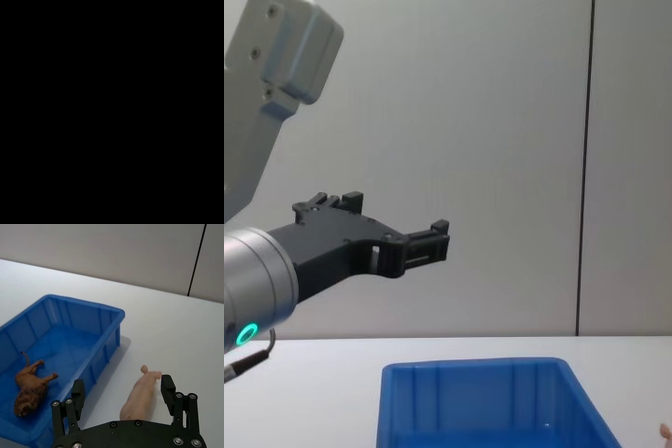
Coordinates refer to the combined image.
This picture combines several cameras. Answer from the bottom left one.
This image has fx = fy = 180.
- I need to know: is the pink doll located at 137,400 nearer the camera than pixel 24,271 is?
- Yes
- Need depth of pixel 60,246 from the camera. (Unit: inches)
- Approximately 23.5 inches
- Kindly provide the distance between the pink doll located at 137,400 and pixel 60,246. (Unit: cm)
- Approximately 56.3 centimeters
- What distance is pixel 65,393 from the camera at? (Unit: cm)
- Approximately 21.0 centimeters
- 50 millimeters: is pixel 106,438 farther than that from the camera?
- Yes
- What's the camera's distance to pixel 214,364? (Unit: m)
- Approximately 0.318 meters
